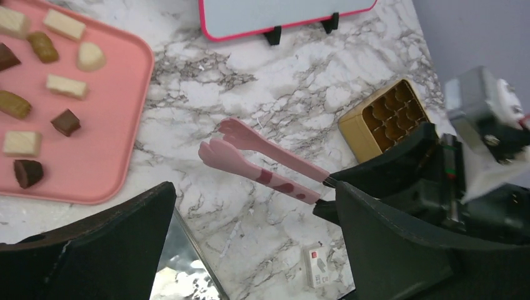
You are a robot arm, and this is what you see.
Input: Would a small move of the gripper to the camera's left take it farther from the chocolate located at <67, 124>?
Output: no
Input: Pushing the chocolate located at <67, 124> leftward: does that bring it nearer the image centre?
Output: no
